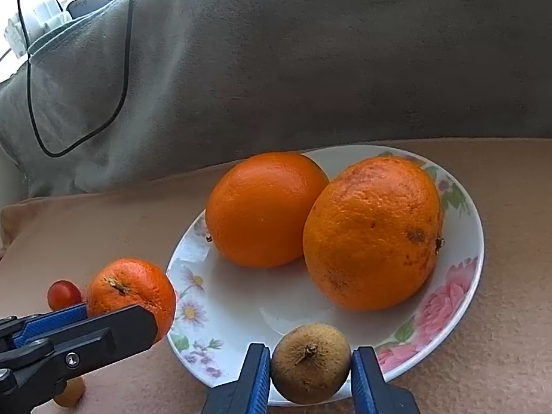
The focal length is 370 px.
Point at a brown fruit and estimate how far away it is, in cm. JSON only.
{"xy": [312, 362], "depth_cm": 11.2}
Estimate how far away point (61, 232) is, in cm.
37.2
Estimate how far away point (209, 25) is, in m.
0.200
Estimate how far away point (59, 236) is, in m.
0.367
